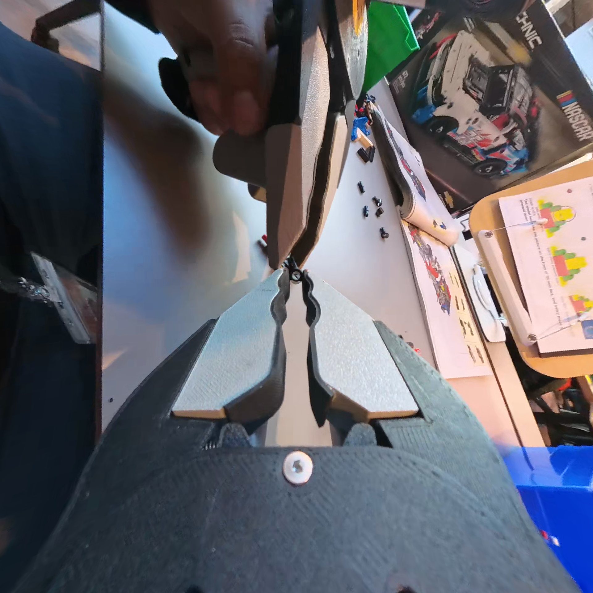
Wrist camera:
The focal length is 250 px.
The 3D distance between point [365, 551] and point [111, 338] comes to 5.0 in.
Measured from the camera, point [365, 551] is 1.6 in away.
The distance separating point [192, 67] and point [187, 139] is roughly 1.9 in.
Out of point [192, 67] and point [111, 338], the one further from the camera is point [192, 67].
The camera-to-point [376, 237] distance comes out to 12.9 in.
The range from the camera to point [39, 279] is 6.4 in.
